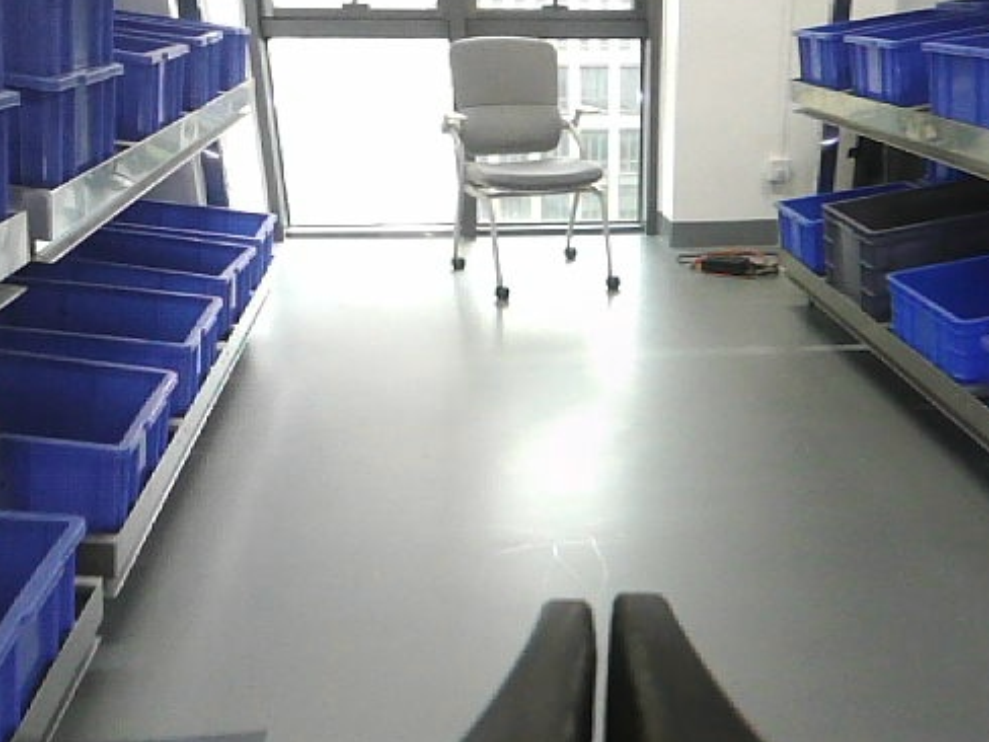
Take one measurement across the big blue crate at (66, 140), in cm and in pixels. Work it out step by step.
Real span ~ 15.6 cm
Opposite edges: (65, 76), (68, 180)
Span in the image = sqrt((68 - 65)**2 + (180 - 76)**2) = 104 px
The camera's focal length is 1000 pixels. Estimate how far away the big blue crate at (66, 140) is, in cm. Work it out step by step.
Depth = focal length * real span / span in the image = 1000 * 15.6 / 104 = 150.0 cm
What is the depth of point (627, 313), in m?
3.46
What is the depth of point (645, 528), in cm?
208.5
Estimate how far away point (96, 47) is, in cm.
157.5
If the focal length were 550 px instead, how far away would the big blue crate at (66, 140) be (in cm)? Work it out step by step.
Depth = focal length * real span / span in the image = 550 * 15.6 / 104 = 82.5 cm
